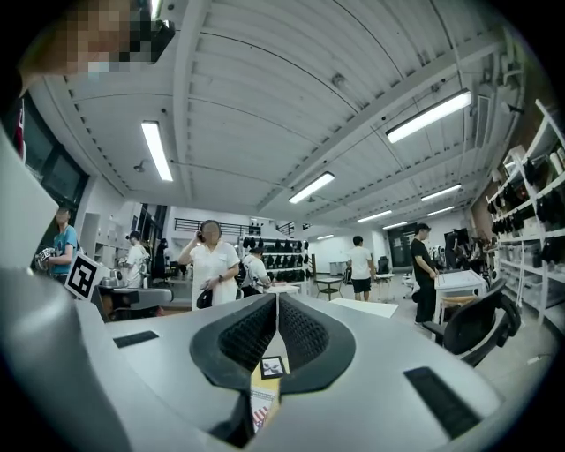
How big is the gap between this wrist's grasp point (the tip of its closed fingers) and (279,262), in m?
3.44

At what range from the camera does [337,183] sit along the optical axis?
2.82m

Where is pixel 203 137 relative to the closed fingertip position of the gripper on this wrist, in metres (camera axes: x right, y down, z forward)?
(-1.078, -1.338, 1.427)

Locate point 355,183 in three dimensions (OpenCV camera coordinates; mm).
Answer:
(1747, -1034, 2782)

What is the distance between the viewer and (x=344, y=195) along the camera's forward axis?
339.7 cm

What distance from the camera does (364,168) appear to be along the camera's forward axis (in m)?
2.25

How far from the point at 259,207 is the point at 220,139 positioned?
2353 millimetres

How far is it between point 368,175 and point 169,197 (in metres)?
4.85

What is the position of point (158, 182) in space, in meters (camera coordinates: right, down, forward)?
(-2.805, -1.049, 2.368)

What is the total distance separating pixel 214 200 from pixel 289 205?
2.15m

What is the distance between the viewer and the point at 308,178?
8.643 feet

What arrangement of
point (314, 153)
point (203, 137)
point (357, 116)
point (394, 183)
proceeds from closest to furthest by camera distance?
point (357, 116)
point (203, 137)
point (314, 153)
point (394, 183)

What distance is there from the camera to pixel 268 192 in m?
3.20

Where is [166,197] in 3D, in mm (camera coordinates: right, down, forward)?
(-2989, -801, 2855)

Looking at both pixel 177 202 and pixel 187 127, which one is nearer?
pixel 187 127

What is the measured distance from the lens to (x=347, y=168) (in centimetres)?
229.9

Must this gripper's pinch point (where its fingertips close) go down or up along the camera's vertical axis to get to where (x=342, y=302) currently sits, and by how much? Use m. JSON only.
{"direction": "down", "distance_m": 0.768}

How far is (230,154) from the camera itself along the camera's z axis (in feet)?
6.41

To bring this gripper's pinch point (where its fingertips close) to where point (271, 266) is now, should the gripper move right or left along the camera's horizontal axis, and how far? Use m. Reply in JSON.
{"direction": "left", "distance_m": 0.211}

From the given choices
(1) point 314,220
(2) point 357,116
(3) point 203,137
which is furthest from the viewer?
(1) point 314,220

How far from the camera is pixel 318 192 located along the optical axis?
10.747 feet

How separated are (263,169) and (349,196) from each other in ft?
8.01

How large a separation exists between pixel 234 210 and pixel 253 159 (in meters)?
1.95

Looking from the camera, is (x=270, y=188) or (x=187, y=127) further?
(x=270, y=188)

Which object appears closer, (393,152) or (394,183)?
(393,152)

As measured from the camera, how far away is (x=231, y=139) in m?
1.66

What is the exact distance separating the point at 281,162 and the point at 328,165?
879mm
